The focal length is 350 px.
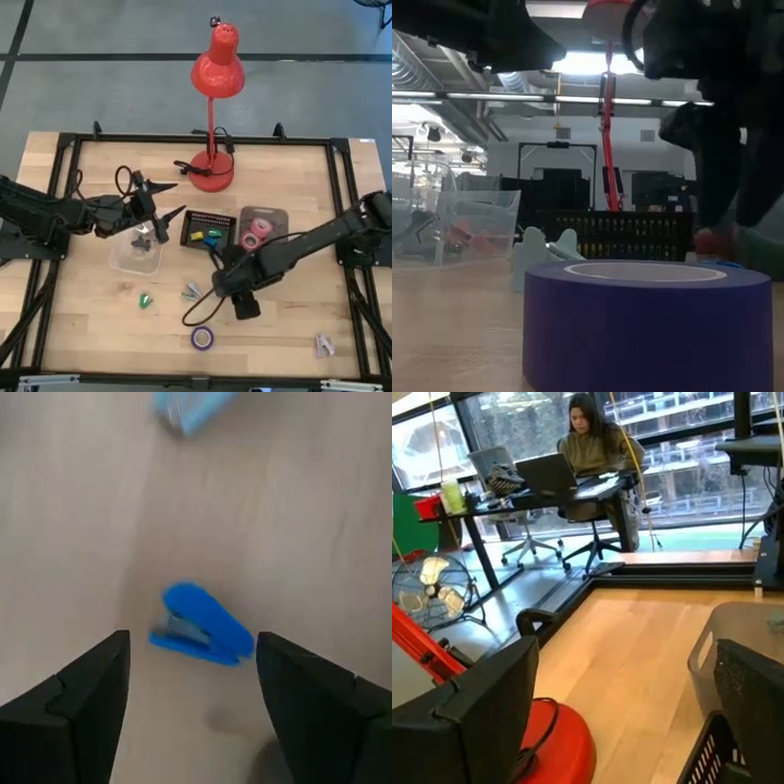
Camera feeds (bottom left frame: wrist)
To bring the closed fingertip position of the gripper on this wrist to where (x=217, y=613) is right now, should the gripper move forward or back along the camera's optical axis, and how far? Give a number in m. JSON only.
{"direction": "forward", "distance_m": 0.024}

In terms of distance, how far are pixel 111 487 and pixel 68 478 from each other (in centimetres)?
1.8

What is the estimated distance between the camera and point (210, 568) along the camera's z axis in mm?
150

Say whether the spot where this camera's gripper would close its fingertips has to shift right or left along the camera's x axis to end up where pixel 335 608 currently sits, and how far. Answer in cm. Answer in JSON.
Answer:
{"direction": "right", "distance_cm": 5.9}

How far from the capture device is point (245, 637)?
137 mm

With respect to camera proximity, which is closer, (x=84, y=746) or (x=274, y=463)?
(x=84, y=746)

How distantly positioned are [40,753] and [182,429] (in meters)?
0.124

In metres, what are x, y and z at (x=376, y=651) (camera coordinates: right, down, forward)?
(0.077, 0.027, 0.159)

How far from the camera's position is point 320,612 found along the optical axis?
156mm

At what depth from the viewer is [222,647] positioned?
136 mm

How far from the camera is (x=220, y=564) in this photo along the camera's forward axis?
150 mm

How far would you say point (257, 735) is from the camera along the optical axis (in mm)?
156

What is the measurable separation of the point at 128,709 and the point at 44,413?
0.421 feet

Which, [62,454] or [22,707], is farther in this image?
[62,454]

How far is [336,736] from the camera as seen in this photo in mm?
69

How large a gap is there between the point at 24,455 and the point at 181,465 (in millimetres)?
65

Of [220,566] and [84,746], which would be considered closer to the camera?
[84,746]

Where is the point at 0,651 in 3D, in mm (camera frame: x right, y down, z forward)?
(-83, 27, 143)

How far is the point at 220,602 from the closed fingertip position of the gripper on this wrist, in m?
0.044

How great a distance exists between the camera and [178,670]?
0.495 feet

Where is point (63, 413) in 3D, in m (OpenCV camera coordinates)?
(-0.054, -0.071, 0.139)

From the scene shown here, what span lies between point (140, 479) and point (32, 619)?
0.074 meters

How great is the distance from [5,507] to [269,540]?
0.362 feet

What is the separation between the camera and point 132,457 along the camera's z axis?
0.143 metres

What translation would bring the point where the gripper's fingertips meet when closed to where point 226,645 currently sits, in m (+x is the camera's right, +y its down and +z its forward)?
(0.011, 0.003, 0.025)
